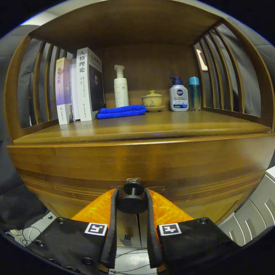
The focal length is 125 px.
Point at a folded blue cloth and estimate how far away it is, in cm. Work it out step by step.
Location: (120, 112)
Opposite edges: (97, 114), (146, 109)
Size in pixels = sqrt((146 - 97)^2 + (114 - 109)^2) = 49 px
Physical size: about 13.4 cm
Depth = focal length * physical size / size in pixels = 125 * 13.4 / 49 = 34.2 cm
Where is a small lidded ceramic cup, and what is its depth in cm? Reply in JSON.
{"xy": [152, 99], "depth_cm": 37.6}
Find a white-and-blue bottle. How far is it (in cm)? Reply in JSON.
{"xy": [178, 95], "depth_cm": 36.6}
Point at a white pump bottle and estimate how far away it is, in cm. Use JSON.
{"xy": [120, 88], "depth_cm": 36.0}
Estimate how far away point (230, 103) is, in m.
0.25
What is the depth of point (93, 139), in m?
0.15
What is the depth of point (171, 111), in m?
0.40
